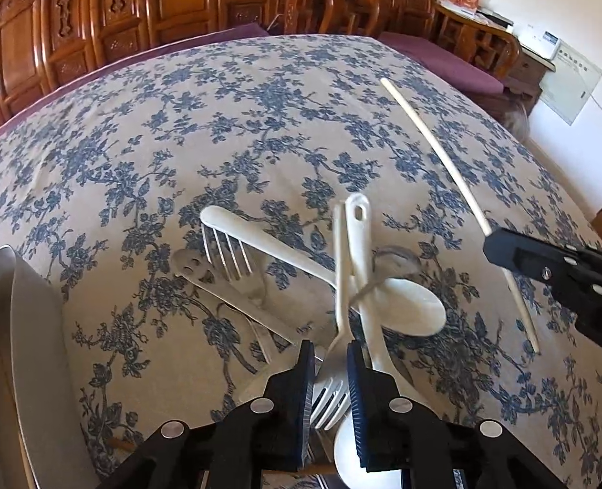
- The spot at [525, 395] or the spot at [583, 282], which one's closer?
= spot at [583, 282]
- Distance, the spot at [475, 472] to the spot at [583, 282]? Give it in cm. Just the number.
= 9.1
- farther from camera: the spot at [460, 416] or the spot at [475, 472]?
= spot at [460, 416]
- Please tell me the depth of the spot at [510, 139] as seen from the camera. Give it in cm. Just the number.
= 33.1
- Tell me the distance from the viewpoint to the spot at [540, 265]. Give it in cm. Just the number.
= 10.4
